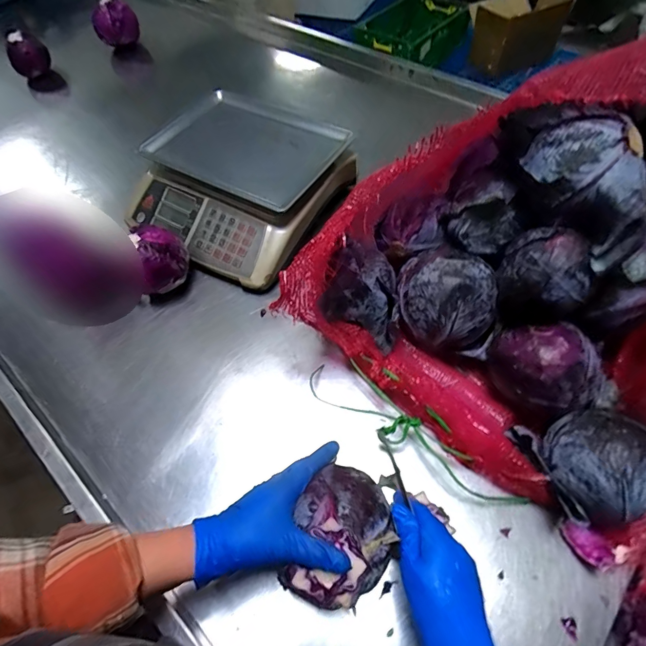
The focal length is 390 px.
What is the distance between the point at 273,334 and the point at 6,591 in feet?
1.341

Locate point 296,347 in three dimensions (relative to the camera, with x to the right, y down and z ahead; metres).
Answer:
(-0.040, 0.037, 0.599)

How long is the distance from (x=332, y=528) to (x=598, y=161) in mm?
456

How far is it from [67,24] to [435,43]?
193.4cm

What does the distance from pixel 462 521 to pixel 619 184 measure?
39.5 cm

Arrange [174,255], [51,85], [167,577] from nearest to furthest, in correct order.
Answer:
[167,577], [174,255], [51,85]

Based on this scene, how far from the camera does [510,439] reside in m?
0.494

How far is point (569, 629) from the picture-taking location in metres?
0.396

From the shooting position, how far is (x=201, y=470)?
0.503m

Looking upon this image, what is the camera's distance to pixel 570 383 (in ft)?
1.424

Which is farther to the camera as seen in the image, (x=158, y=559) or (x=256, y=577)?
(x=256, y=577)

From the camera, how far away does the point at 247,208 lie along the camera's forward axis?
65.7 cm

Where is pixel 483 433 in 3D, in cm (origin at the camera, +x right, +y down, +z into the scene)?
(18.8, 13.0, 45.4)

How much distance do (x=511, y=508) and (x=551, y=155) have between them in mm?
407

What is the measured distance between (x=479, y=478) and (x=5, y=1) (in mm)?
1887

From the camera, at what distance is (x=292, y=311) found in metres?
0.475

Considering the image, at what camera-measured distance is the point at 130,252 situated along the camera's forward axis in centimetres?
92.5

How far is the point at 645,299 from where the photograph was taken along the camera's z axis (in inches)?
17.57

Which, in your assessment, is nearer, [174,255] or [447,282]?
[447,282]

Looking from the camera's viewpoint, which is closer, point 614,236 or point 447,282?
point 614,236

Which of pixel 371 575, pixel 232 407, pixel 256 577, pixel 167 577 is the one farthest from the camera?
pixel 232 407

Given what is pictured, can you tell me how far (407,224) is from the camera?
577 mm

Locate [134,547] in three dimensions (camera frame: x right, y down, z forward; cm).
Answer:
(-15.3, 18.2, 31.4)
